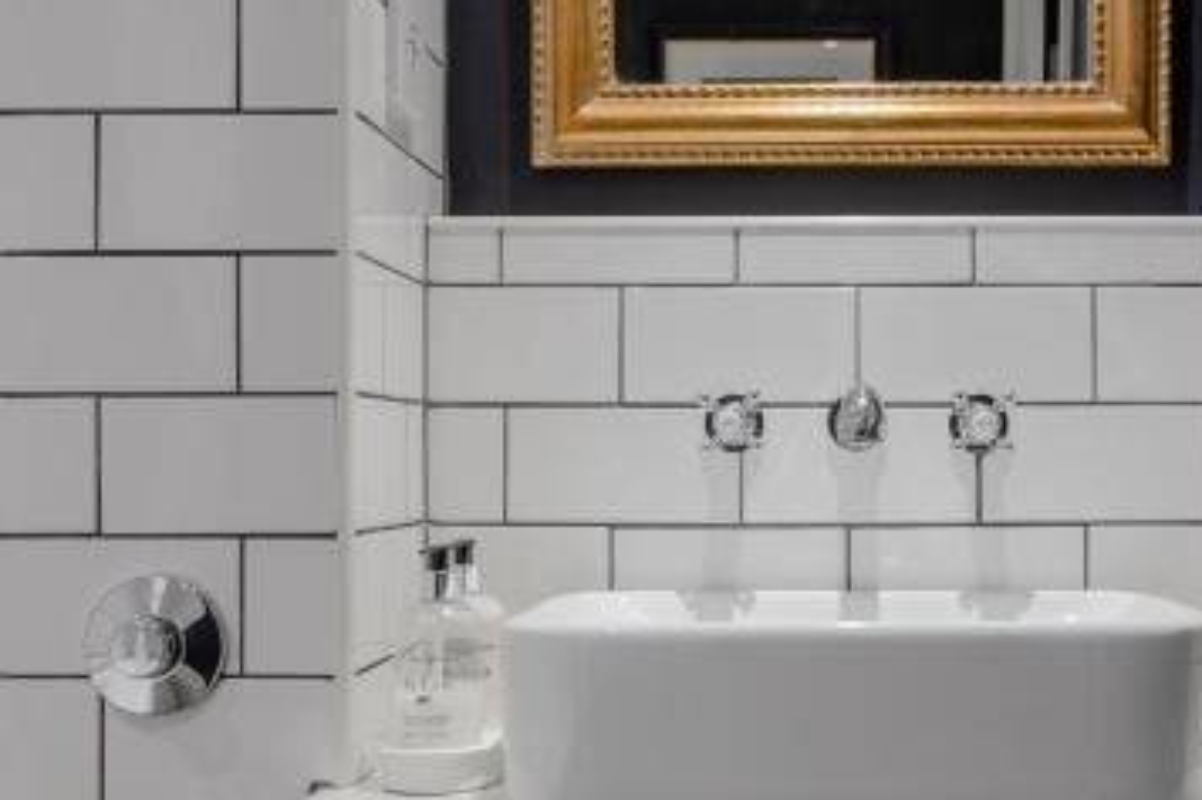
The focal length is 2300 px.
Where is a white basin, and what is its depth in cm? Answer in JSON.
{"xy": [859, 700], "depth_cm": 161.6}
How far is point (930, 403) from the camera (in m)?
1.976
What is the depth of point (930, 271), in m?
1.976
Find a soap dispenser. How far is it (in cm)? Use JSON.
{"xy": [443, 690], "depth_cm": 175.3}
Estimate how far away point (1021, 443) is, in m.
1.973
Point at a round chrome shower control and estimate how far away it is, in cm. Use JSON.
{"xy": [153, 646], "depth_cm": 173.3}
